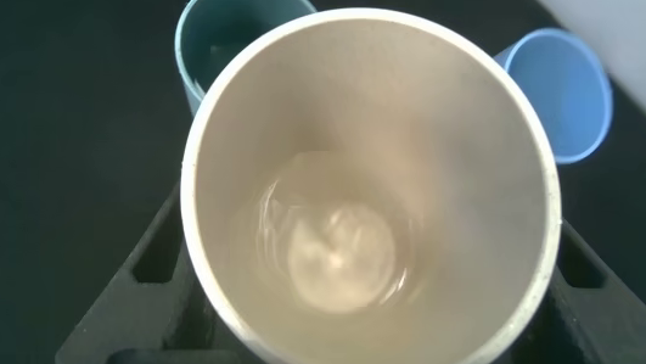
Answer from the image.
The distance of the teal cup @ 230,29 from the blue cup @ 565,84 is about 8.5 inches.
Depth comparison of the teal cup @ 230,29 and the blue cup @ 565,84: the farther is the blue cup.
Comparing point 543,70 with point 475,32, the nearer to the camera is point 543,70.
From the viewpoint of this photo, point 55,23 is 9.8 inches away.
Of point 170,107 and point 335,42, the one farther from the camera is point 170,107.
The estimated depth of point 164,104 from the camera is 10.4 inches.
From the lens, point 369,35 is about 3.5 inches away.
